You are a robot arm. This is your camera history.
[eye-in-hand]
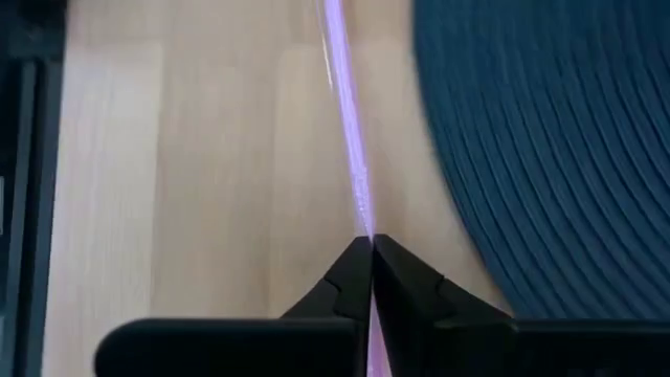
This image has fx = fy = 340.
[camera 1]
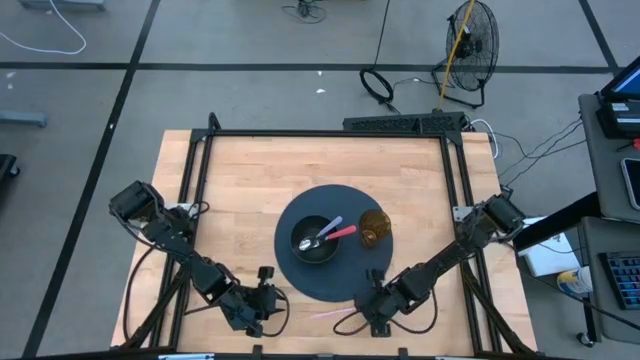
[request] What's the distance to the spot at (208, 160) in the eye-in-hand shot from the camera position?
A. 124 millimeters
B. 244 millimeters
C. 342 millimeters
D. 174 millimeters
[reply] A
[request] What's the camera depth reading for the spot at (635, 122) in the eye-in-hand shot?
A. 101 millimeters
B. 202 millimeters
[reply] A
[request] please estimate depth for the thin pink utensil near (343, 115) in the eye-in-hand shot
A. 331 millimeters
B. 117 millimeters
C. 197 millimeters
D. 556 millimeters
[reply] B
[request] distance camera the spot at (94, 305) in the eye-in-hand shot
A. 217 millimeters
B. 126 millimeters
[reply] B
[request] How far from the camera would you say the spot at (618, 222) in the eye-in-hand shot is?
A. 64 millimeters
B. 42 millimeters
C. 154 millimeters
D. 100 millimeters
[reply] D
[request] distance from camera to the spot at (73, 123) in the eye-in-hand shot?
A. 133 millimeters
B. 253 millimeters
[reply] A
